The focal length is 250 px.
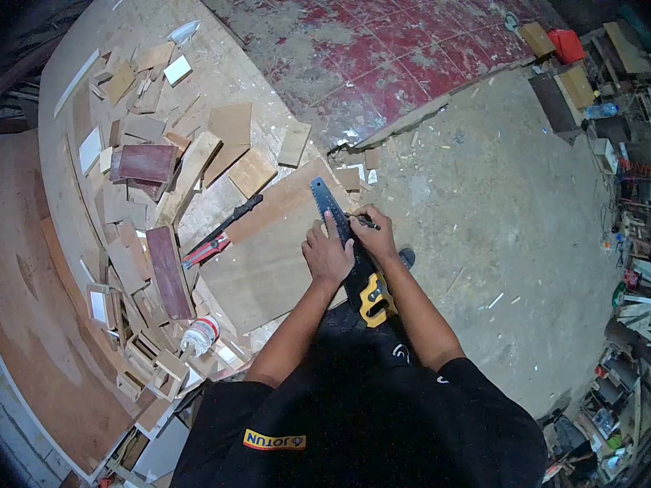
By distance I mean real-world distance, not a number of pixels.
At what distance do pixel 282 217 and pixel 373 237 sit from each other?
0.23 m

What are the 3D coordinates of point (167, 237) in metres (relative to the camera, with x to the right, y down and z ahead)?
(-0.436, -0.021, 0.592)

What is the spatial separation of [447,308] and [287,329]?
1338 mm

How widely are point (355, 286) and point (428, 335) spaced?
0.26 m

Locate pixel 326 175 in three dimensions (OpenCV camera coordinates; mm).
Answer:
(1, -169, 607)

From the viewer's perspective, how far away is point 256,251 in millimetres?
626

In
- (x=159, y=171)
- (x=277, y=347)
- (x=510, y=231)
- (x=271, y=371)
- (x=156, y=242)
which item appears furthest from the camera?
(x=510, y=231)

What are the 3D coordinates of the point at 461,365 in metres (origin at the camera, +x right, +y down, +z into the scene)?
(0.225, 0.200, 0.336)

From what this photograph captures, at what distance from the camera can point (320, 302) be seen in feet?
1.58

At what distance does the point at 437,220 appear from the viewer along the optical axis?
132.8 centimetres

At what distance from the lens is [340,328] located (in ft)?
1.85

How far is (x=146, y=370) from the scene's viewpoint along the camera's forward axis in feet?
2.08

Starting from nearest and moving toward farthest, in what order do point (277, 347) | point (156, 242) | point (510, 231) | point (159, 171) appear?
point (277, 347), point (159, 171), point (156, 242), point (510, 231)

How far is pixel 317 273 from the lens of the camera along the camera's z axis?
54.2 centimetres

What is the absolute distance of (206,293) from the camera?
0.67 meters

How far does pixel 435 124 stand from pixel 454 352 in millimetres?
1246

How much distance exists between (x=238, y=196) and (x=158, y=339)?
569 millimetres

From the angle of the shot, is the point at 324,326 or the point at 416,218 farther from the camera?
the point at 416,218

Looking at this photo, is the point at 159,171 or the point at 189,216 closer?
the point at 159,171

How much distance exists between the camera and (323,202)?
596 mm

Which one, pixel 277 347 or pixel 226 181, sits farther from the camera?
pixel 226 181

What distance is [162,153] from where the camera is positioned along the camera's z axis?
1.684 ft

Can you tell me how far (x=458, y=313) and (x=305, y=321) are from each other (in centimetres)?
139.1
